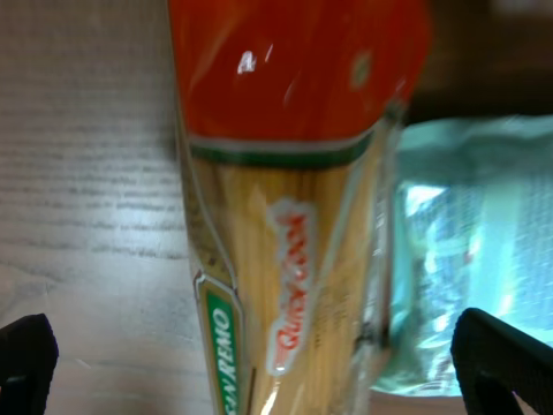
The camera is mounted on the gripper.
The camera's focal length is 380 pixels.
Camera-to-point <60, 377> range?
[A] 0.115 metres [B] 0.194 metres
B
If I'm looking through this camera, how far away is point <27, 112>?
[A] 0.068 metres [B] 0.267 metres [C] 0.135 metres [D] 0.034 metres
C
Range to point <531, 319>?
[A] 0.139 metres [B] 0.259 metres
A
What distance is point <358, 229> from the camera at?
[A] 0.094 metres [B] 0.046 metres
A
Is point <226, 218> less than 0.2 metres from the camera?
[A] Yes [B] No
A
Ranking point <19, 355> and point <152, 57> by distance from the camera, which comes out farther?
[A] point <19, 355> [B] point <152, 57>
B
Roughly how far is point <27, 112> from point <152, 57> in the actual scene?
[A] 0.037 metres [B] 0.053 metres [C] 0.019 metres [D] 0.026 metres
B
